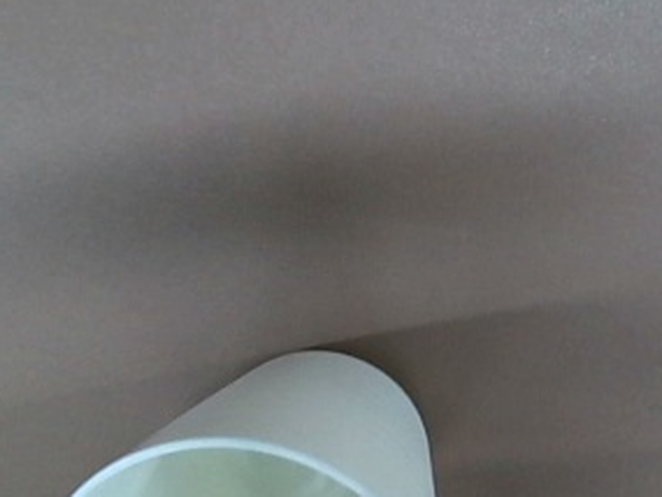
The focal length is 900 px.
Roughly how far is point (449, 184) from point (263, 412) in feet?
0.256

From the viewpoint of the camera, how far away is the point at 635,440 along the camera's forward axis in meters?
0.225

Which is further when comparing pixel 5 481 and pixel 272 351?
pixel 5 481

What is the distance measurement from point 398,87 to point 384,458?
0.301 ft

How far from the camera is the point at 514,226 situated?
220mm

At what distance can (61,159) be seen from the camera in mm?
238

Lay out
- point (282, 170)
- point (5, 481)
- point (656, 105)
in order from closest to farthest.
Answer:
point (656, 105) < point (282, 170) < point (5, 481)

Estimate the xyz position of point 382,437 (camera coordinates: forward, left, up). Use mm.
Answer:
(185, -11, -39)

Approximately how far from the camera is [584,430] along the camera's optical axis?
0.227m

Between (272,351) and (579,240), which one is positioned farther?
(272,351)

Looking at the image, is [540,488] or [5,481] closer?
[540,488]

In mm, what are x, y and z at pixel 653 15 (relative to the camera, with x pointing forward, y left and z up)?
(204, -75, 55)

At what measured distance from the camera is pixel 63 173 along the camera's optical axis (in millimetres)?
239

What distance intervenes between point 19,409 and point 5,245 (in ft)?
0.149

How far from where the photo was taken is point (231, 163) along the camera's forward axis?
0.230 metres

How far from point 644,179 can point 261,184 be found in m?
0.095

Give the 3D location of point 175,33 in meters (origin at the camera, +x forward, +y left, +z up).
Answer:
(0.227, 0.036, 0.051)

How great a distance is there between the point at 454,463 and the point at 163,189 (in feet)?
0.338

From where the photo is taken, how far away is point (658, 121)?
8.21 inches

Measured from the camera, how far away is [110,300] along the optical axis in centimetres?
24.4

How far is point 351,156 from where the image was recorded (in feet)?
0.736

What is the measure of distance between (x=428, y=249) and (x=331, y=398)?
2.01 inches

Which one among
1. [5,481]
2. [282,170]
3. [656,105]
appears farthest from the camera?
[5,481]
